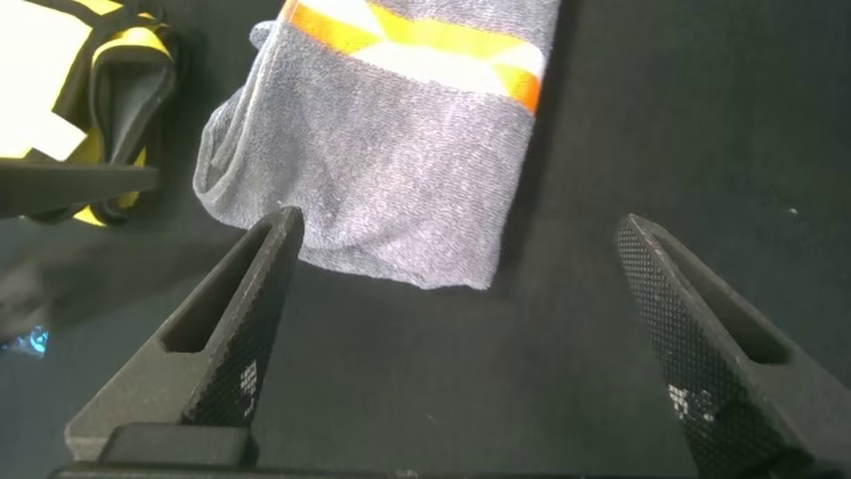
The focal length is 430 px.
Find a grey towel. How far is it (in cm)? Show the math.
Location: (398, 159)
Edge pixels: (239, 90), (526, 153)
Span in pixels = √((526 - 239)² + (153 - 90)²) = 294 px
Real span ≈ 16.0 cm
Depth = focal length · real span / span in pixels = 430 · 16.0 / 294 = 23.4 cm
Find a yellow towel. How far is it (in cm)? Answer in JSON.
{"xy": [55, 80], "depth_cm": 27.9}
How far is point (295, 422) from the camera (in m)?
0.293
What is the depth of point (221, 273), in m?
0.095
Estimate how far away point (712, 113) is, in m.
0.243
